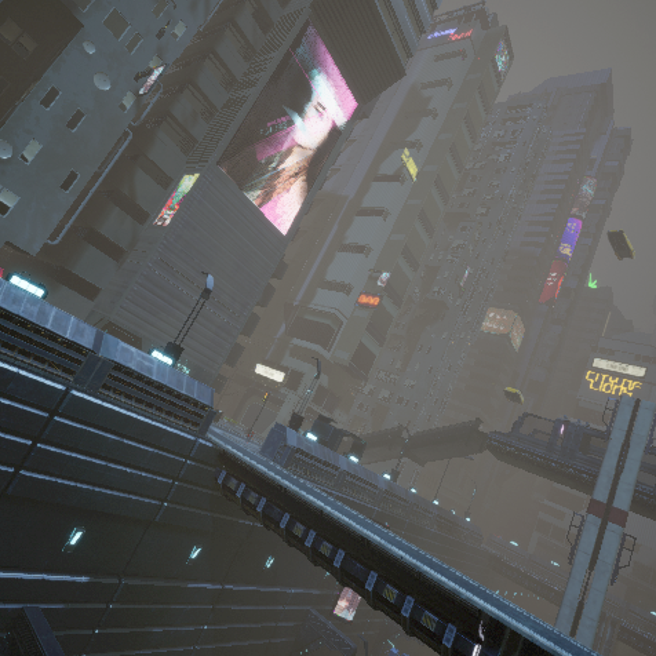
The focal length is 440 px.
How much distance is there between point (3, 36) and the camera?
24.2 metres

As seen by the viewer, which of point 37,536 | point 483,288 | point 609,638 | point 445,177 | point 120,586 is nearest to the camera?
point 37,536

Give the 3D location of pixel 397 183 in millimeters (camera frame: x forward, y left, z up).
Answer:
(60590, -9504, 19839)

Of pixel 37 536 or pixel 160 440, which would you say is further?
pixel 160 440

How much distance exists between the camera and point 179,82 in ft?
101

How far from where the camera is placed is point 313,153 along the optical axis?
40.6 metres

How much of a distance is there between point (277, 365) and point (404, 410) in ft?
72.5

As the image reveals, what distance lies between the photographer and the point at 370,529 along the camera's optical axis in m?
16.1

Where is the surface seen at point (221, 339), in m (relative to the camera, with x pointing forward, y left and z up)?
(32.45, 7.94, -0.84)

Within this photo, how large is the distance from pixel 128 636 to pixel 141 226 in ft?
75.2

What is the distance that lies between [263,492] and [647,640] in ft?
169

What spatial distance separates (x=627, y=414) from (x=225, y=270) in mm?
31151

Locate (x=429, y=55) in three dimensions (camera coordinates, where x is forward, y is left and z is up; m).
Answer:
(70.77, -16.24, 43.88)

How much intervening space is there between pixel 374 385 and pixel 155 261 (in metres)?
50.0

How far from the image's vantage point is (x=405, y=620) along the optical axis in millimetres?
13388

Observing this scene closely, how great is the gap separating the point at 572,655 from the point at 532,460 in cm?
2684

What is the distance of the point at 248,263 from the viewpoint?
33.0 meters

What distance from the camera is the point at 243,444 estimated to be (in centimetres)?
2596

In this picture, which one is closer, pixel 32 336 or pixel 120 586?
pixel 32 336

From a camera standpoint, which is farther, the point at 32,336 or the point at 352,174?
the point at 352,174

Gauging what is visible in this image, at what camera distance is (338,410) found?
59969mm

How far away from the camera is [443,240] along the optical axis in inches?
3052

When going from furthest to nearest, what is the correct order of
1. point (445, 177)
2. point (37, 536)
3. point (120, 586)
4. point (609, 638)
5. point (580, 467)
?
1. point (445, 177)
2. point (609, 638)
3. point (580, 467)
4. point (120, 586)
5. point (37, 536)
